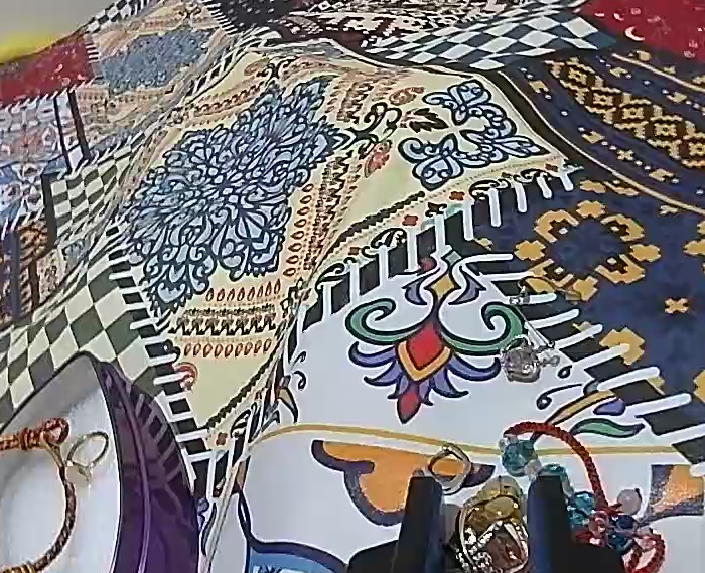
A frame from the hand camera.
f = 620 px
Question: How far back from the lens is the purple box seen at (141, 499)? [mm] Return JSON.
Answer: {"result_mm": 168}

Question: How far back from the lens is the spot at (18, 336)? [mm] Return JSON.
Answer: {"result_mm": 289}

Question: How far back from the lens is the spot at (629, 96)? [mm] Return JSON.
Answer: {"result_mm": 237}

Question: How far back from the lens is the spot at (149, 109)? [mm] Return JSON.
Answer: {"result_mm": 489}

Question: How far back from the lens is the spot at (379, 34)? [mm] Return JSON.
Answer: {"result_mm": 393}

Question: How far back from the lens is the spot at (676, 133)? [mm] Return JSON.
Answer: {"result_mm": 210}

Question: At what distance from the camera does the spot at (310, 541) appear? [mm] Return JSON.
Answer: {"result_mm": 133}

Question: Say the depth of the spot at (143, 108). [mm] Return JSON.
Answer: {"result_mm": 497}

